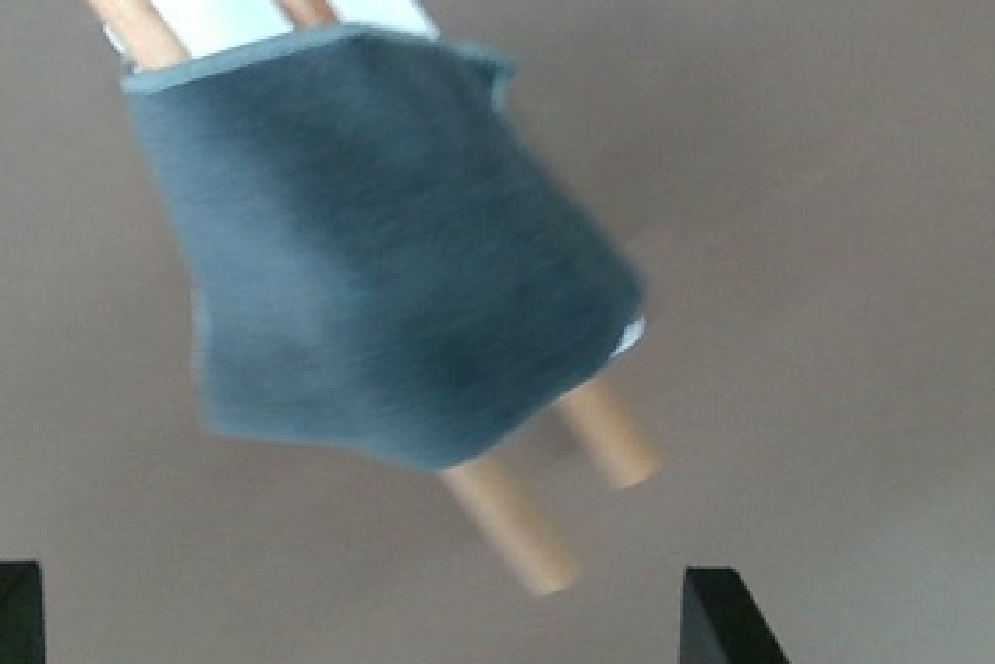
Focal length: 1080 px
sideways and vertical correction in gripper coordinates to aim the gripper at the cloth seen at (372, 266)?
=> Left by 0.8cm, then up by 2.4cm
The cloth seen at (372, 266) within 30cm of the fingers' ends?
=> Yes
